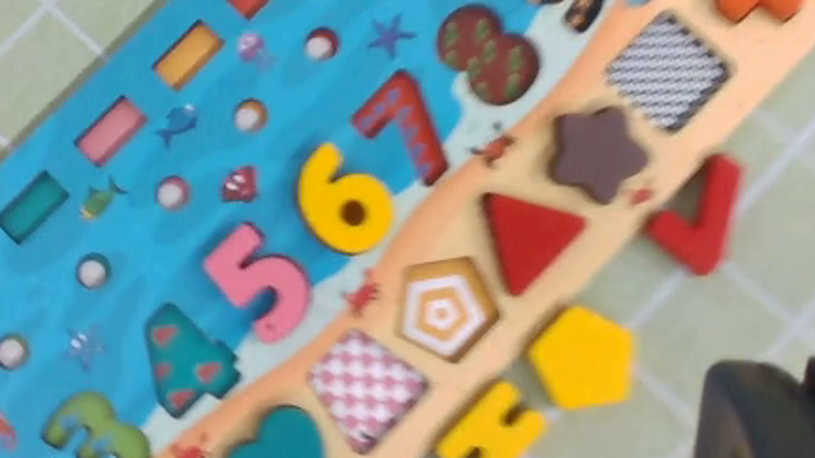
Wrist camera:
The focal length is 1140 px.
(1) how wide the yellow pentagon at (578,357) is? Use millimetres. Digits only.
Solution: 37
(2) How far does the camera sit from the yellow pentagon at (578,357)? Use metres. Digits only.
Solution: 0.404
